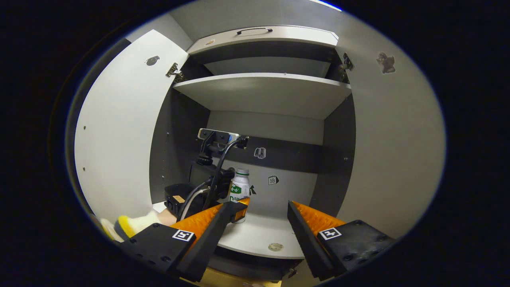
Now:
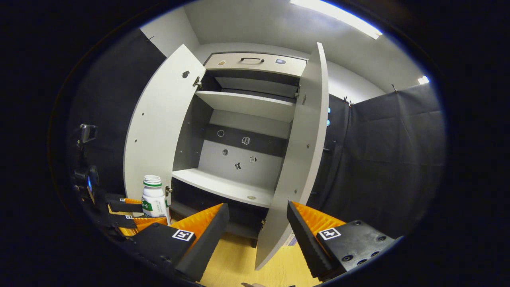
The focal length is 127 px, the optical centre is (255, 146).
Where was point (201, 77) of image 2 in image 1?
[181, 64]
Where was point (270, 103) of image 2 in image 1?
[298, 84]
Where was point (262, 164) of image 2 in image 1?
[288, 186]
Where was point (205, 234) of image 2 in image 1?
on the gripper
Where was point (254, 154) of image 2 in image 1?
[274, 172]
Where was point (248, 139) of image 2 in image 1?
[263, 150]
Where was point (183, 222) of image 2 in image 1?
on the gripper
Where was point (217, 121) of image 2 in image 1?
[216, 128]
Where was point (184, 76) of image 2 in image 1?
[150, 63]
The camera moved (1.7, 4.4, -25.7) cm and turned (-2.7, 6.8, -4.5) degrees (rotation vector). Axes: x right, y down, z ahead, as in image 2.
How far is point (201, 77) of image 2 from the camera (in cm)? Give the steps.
In image 1: (181, 64)
Lens distortion: too large to triangulate
Estimated depth ≈ 49.4 cm
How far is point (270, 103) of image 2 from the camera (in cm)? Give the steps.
In image 1: (298, 84)
Lens distortion: too large to triangulate
Estimated depth ≈ 49.4 cm
